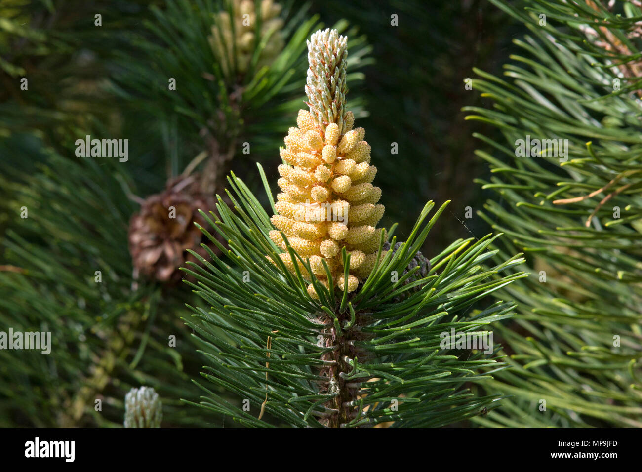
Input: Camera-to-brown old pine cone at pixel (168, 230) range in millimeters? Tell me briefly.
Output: 363 millimetres or so.
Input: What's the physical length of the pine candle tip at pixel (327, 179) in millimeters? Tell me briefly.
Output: Estimated 70 millimetres.
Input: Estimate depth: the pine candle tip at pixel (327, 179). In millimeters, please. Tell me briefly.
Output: Around 241 millimetres.
